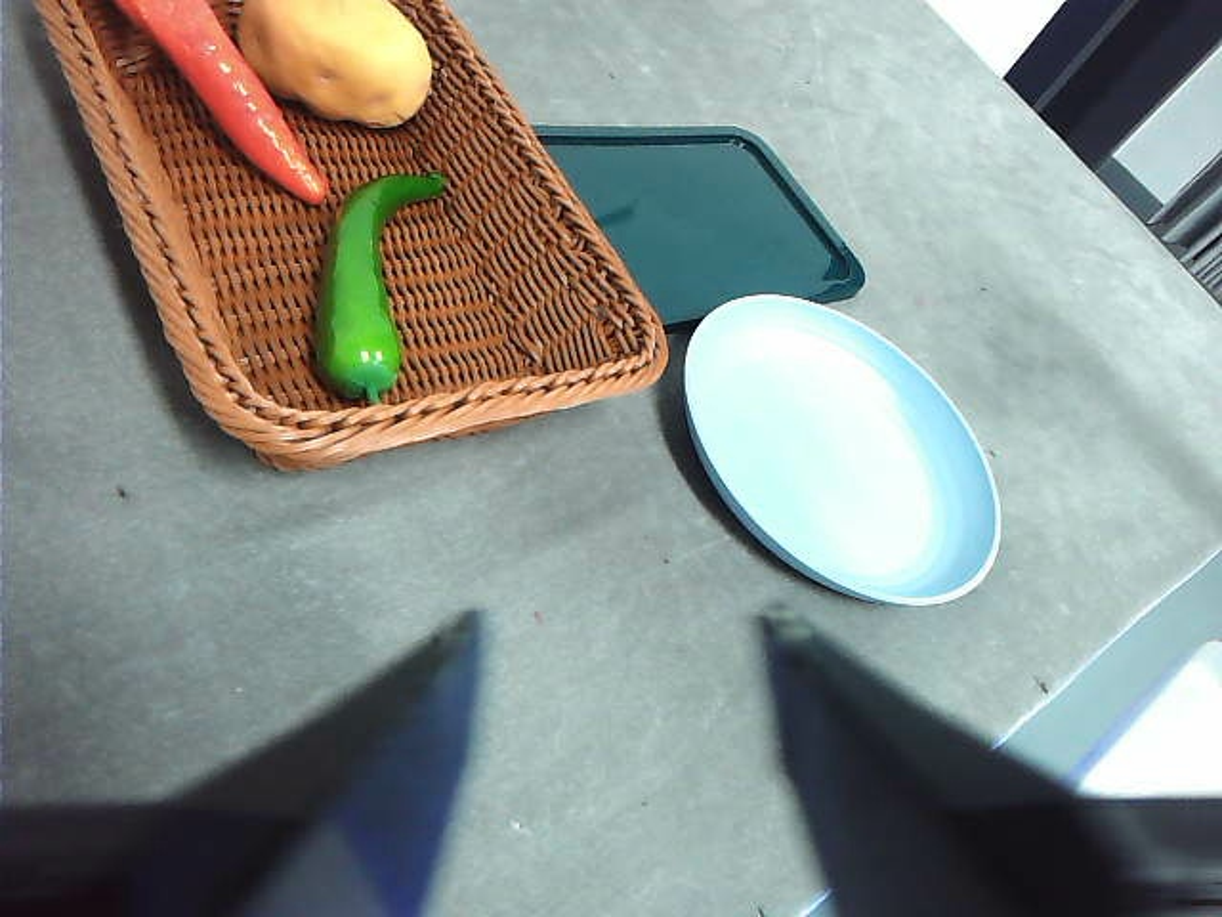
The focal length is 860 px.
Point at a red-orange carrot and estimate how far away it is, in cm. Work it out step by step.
Position in the image: (230, 86)
Endpoints: (207, 110), (253, 70)
Size in the image = √((253 - 207)² + (110 - 70)²) = 61 px
Physical size ≈ 2.7 cm
Depth = focal length × physical size / size in the image = 860 × 2.7 / 61 = 38.1 cm
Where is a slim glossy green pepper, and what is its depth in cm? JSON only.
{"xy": [358, 291], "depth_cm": 34.9}
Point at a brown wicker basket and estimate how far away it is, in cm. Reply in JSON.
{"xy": [174, 289], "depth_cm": 29.1}
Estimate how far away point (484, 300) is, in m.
0.425
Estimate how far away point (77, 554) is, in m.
0.290
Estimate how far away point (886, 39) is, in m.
0.904
